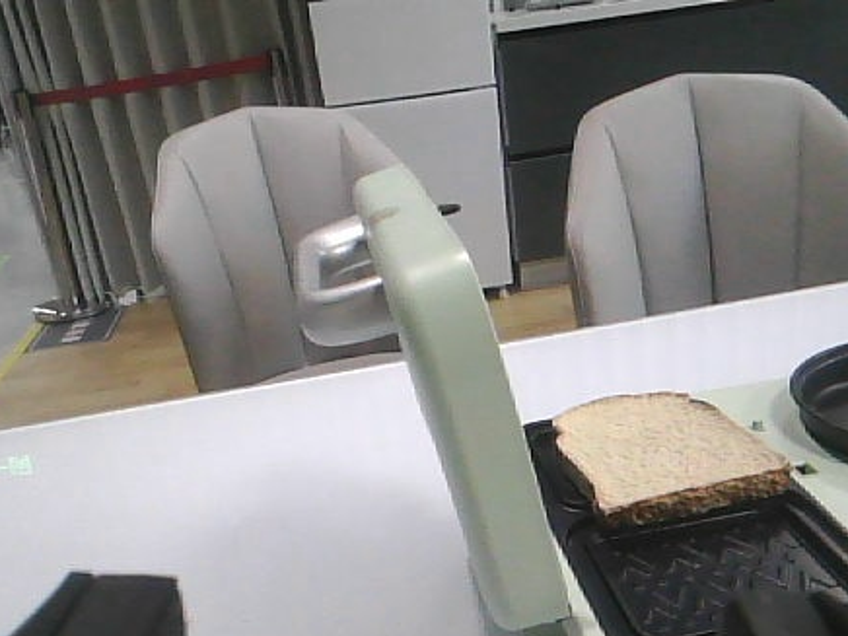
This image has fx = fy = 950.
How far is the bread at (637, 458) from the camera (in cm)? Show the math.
Real span ≈ 10.5 cm
Endpoints: (570, 471), (753, 436)
Apparent span = sqrt((753 - 570)^2 + (471 - 436)^2) = 186 px
Depth = focal length * real span / apparent span = 950 * 10.5 / 186 = 53.6 cm
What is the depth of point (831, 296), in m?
0.945
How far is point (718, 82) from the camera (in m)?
1.399
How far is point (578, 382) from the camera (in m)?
0.824
